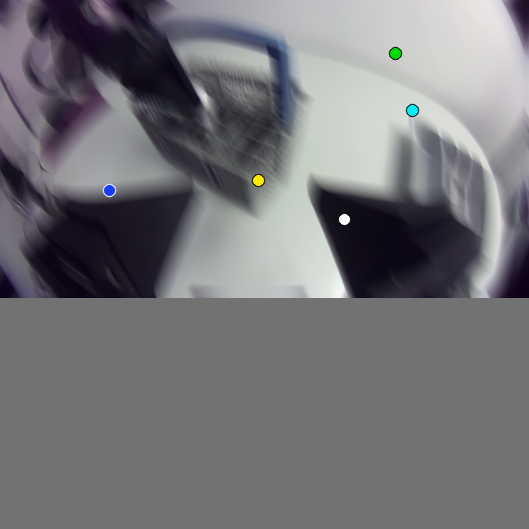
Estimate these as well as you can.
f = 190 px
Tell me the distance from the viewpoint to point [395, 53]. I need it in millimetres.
450 mm.
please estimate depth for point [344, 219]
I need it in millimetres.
68 mm.
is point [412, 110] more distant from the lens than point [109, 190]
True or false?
True.
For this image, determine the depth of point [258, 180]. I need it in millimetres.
191 mm.
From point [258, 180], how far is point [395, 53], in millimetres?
621 mm.
